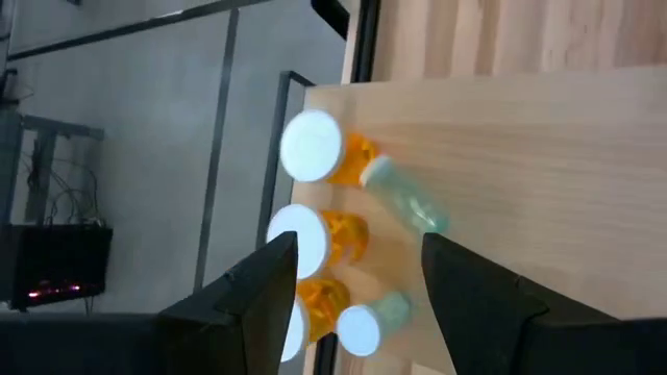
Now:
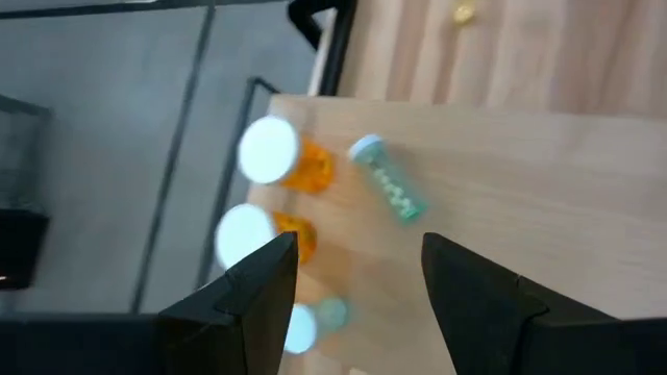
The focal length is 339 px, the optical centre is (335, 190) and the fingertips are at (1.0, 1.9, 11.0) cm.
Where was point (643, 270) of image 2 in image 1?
out of view
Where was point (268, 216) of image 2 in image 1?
[317, 214]
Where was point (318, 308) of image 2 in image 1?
[378, 305]
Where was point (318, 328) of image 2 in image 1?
[381, 326]
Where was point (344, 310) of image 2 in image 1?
[405, 306]
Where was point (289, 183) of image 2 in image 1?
[334, 179]
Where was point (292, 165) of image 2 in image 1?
[338, 159]
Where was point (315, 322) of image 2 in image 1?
[377, 320]
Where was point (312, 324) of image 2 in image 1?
[375, 322]
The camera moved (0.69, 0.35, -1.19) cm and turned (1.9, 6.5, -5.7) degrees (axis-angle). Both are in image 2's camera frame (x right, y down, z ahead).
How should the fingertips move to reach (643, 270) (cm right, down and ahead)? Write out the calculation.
Match in image 1: out of view, so can't triangulate
Estimated depth ≈ 18.0 cm
Right of the camera ≈ 16.6 cm
Down from the camera ≈ 4.3 cm
Offset = (right, down, depth) - fingertips = (16.6, 4.3, 18.0) - (1.0, 1.9, 11.0) = (15.6, 2.4, 7.0) cm
Is that point where the fingertips would close? no
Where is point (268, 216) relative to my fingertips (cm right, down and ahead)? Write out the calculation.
Match in image 1: (317, 214)
Lens distortion: small
Without the rotation = (317, 214) rotated by (-1.9, -6.5, 5.7) degrees = (275, 222)
Parallax in x = 275 - 268 = 7 px, too small to triangulate
Estimated depth ≈ 20.4 cm
Right of the camera = (x - centre x) * depth / focal length = (268 - 335) * 20.4 / 339 = -4.0 cm
Down from the camera = (y - centre y) * depth / focal length = (216 - 190) * 20.4 / 339 = 1.6 cm
Offset = (right, down, depth) - fingertips = (-4.0, 1.6, 20.4) - (1.0, 1.9, 11.0) = (-5.0, -0.3, 9.4) cm
Is that point where the fingertips would close? no
